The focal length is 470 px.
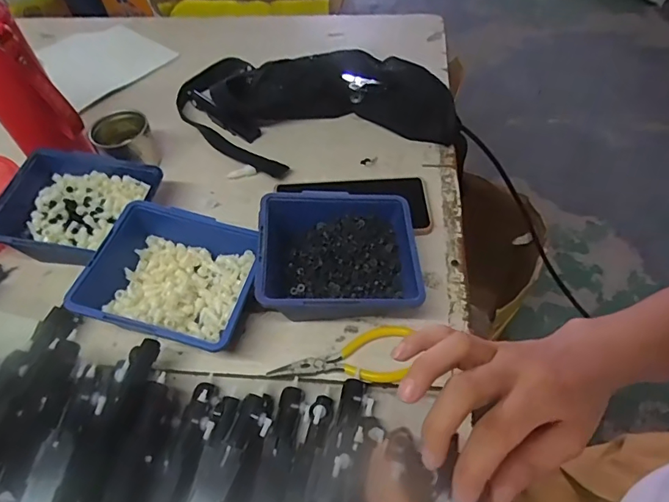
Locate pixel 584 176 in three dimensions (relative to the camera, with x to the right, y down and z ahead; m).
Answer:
(0.719, -0.213, 1.340)

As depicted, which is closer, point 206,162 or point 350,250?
point 350,250

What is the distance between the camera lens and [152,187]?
49.1 centimetres

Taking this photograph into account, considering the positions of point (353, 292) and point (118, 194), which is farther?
point (118, 194)

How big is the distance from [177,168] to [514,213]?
685 millimetres

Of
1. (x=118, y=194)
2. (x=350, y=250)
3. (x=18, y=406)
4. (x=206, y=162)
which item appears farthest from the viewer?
(x=206, y=162)

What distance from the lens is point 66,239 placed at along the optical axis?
0.459 metres

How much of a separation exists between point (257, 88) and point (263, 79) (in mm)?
12

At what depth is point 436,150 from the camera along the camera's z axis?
0.545 m

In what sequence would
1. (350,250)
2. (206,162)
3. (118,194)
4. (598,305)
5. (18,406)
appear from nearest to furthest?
(18,406), (350,250), (118,194), (206,162), (598,305)

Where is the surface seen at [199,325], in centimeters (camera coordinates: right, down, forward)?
(-12.1, 6.7, 41.8)

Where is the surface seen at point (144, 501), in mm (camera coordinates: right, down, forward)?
(-133, 175, 325)

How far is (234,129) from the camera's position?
1.851 feet

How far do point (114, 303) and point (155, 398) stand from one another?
0.100m

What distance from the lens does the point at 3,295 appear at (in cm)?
44.7

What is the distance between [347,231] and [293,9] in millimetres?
507

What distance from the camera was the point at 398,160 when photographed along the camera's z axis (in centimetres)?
55.0

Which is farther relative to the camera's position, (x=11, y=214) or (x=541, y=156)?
(x=541, y=156)

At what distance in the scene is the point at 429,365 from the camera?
245mm

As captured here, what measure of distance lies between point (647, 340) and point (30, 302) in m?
0.519

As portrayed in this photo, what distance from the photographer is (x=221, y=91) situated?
56.8cm

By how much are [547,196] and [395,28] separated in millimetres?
866

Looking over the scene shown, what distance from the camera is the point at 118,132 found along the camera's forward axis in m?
0.536
